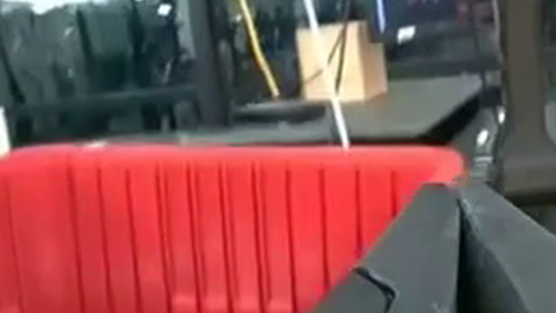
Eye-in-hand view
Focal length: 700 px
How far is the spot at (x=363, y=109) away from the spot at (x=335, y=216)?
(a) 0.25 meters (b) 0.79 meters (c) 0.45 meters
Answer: (b)
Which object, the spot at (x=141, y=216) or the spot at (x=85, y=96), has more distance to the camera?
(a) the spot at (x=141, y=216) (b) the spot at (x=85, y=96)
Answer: (b)
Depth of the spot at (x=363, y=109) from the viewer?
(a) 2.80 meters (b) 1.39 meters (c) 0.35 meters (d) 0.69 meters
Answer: (b)
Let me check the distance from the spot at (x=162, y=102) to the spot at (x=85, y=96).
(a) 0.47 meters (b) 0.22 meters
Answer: (a)
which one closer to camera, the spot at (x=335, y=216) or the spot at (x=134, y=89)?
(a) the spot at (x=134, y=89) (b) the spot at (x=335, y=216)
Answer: (b)
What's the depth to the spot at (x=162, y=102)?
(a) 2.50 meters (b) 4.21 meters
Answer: (b)
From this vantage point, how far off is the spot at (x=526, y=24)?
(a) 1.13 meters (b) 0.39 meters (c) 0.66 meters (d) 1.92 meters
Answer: (c)
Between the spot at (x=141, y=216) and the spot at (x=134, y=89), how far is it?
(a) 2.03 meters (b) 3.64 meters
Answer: (b)
